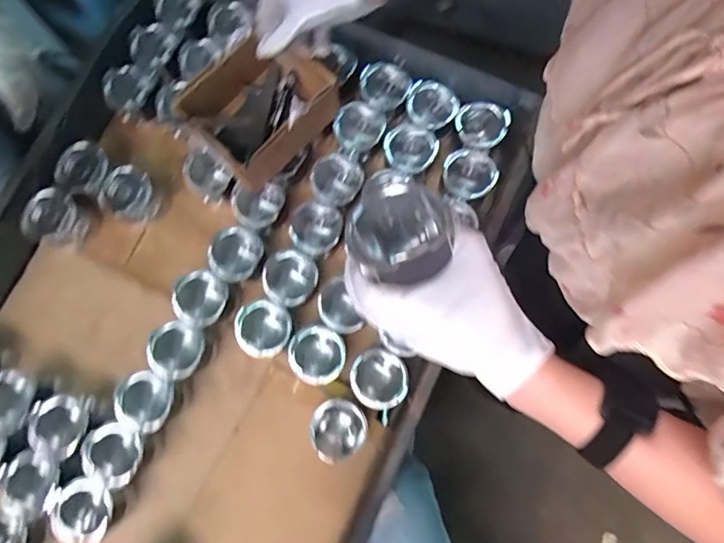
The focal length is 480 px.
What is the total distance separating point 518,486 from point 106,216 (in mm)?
1184

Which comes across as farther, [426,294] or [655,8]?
[426,294]

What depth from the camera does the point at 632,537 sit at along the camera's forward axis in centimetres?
126.9

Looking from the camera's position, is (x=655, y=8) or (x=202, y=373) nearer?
(x=655, y=8)

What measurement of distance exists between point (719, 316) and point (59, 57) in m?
0.90

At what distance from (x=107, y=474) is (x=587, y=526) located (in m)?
1.20

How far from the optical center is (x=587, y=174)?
27.2 centimetres

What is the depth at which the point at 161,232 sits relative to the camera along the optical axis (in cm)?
79.8

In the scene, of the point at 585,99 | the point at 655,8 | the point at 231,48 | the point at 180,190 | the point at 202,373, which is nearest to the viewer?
the point at 655,8

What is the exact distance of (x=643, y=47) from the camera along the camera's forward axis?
0.23 m

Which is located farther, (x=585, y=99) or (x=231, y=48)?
(x=231, y=48)

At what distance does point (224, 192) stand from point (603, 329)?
640mm

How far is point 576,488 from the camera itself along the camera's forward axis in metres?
1.30

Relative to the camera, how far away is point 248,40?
68.3cm

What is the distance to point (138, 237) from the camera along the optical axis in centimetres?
81.0

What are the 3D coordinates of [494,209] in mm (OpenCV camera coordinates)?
(205, -95, 744)

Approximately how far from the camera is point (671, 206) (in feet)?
0.69

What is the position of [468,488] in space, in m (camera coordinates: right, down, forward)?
(0.278, 0.571, 1.266)

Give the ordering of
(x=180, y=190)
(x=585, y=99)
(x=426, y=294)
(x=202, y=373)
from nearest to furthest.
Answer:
1. (x=585, y=99)
2. (x=426, y=294)
3. (x=202, y=373)
4. (x=180, y=190)

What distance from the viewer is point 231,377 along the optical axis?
0.77 m

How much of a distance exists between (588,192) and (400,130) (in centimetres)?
55.6

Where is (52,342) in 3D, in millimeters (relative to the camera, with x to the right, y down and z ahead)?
(-495, 113, 773)

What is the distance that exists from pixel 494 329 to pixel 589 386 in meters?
0.07
